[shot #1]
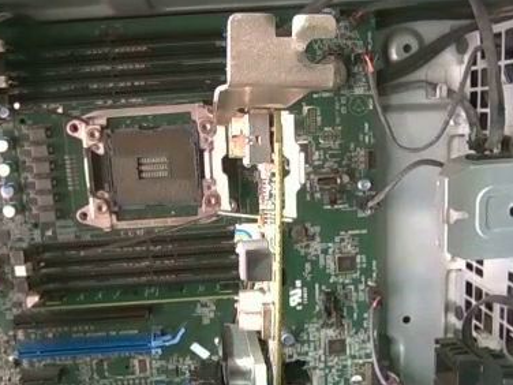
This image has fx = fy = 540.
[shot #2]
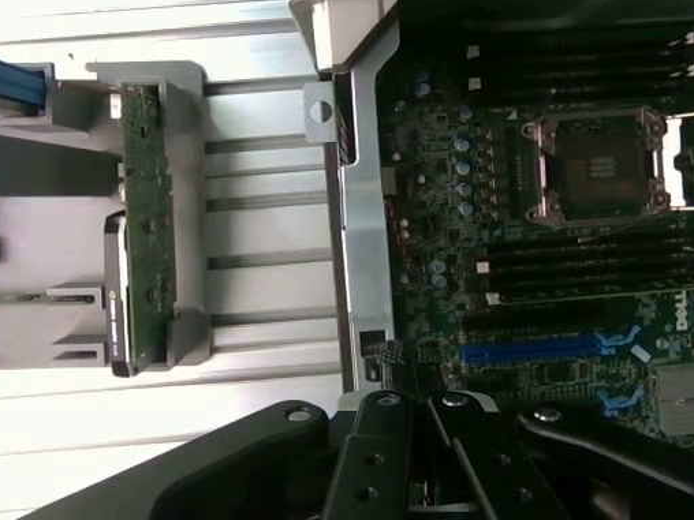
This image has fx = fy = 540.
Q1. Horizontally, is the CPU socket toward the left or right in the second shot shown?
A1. Right

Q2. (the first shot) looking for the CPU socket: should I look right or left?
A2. Left

